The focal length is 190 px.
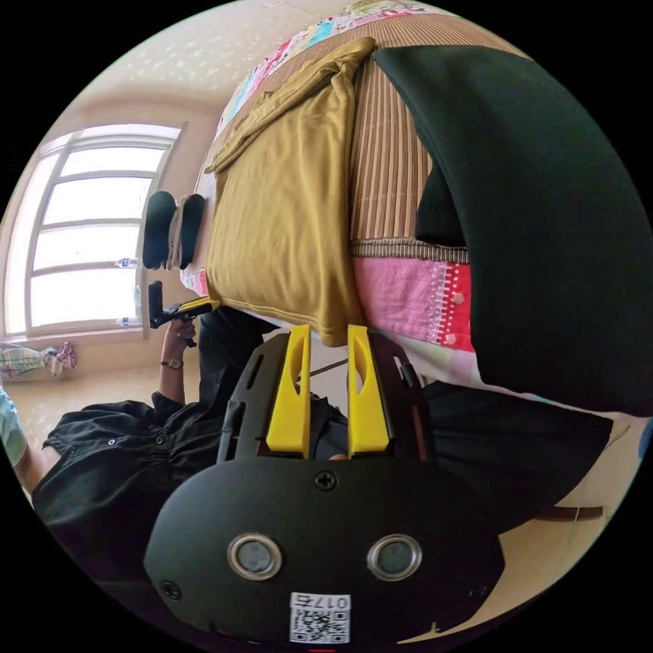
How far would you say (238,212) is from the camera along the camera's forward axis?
0.31 metres

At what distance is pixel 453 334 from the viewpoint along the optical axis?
0.13 metres

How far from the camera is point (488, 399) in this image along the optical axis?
0.14m

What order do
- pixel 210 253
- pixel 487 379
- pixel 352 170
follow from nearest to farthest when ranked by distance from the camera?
pixel 487 379 → pixel 352 170 → pixel 210 253

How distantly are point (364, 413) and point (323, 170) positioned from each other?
0.23 m

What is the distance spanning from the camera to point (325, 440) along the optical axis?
0.28m

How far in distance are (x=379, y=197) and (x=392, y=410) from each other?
0.17 m

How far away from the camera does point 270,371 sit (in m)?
0.09

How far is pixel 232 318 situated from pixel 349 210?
0.47 metres

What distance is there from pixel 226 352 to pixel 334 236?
16.99 inches

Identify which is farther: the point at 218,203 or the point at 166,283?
the point at 166,283

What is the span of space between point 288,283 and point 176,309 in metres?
0.38

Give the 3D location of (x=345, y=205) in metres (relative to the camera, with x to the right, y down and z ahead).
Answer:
(0.018, -0.114, 0.162)

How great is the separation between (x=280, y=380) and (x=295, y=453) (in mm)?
33

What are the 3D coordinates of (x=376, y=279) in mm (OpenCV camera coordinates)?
(44, -41, 163)

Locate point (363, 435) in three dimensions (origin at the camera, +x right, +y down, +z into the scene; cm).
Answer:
(1.3, 3.8, 6.1)

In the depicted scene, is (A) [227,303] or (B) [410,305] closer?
(B) [410,305]

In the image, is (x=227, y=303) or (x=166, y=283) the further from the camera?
(x=166, y=283)

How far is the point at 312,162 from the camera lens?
0.601 ft

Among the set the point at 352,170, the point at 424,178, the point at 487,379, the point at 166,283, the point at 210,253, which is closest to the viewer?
the point at 487,379

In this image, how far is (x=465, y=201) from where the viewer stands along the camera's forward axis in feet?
0.23

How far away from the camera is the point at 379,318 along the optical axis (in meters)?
0.18

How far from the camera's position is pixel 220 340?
489 millimetres
